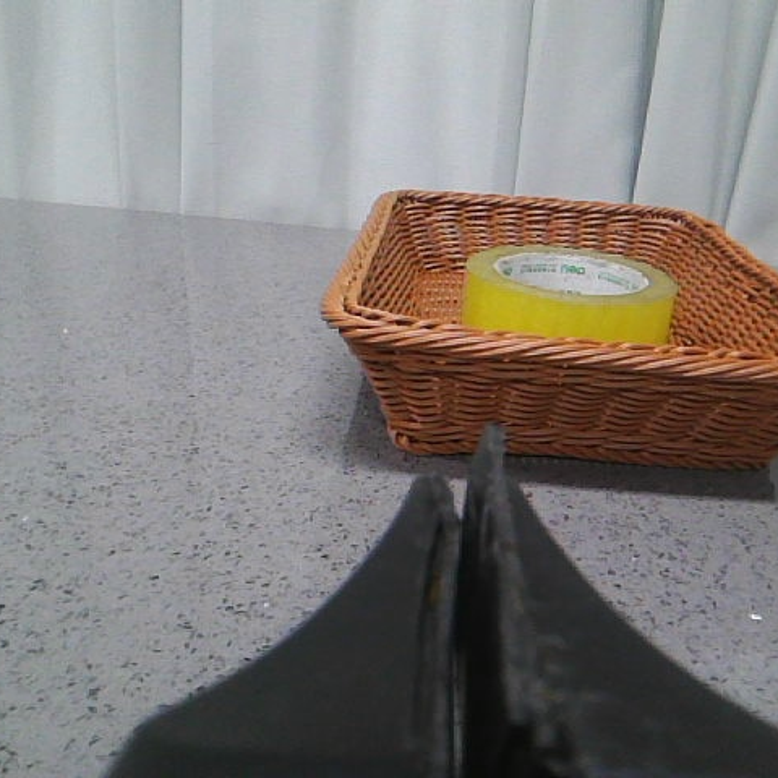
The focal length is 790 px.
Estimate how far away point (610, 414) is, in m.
0.33
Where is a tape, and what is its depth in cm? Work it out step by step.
Location: (538, 290)
Endpoints: (465, 282), (673, 304)
Size in pixels = √((673 - 465)² + (304 - 282)²) = 209 px
Actual size ≈ 10.5 cm
Distance = focal length × actual size / size in pixels = 790 × 10.5 / 209 = 39.7 cm
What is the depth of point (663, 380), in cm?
31.1
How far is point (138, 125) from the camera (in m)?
0.74
